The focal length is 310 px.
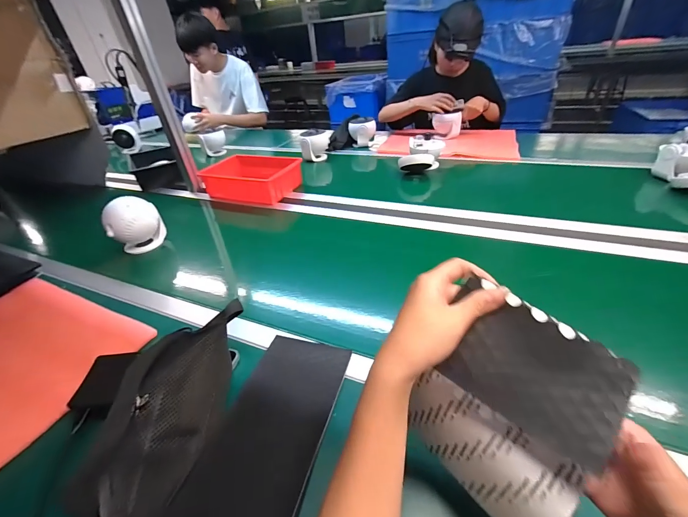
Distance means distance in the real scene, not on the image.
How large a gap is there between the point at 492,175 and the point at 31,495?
157.7cm

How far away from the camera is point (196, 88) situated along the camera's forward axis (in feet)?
6.191

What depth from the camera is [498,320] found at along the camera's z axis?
0.817 feet

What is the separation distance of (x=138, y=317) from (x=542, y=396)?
2.118 feet

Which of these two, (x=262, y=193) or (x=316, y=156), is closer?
(x=262, y=193)

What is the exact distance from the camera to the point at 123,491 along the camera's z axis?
11.59 inches

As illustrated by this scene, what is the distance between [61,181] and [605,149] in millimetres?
2030

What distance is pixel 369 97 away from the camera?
7.430 ft

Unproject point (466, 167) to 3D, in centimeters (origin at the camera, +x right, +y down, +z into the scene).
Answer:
(56.8, -42.3, 143.7)

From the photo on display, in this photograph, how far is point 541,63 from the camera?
1887mm

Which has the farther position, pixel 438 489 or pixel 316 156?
pixel 316 156

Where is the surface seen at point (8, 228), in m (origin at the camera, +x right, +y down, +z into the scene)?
(-1.255, -0.114, 1.157)

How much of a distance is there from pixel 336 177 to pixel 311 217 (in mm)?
442

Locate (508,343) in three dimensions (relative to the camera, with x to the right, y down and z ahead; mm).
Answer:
(128, 66, 241)

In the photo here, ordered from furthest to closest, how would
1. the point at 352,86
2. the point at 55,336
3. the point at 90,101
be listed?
the point at 352,86, the point at 90,101, the point at 55,336

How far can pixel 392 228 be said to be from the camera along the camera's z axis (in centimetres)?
91.7

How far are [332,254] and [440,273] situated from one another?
0.764m

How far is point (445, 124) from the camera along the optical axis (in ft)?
4.178

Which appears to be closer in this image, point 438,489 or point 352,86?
point 438,489

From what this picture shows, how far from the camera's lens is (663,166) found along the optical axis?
0.850 meters

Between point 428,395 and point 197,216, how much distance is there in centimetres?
125.1

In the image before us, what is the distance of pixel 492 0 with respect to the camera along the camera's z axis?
1833 mm

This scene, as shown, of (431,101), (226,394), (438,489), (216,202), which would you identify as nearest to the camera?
(438,489)
